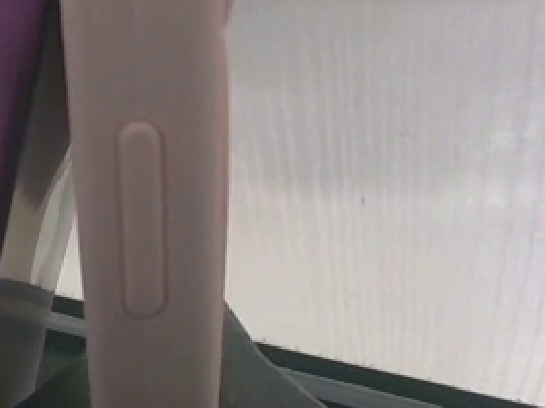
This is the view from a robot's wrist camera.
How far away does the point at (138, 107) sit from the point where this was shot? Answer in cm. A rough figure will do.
Looks like 6 cm.
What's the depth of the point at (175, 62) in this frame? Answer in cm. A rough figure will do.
Roughly 6 cm.
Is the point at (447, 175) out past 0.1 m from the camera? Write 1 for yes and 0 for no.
1
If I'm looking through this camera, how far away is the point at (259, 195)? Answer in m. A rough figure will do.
Around 0.23 m.
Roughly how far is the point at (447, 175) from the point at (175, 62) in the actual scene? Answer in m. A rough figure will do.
Straight line: 0.15 m.
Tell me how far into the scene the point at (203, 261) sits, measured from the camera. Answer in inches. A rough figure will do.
Maybe 3 in.
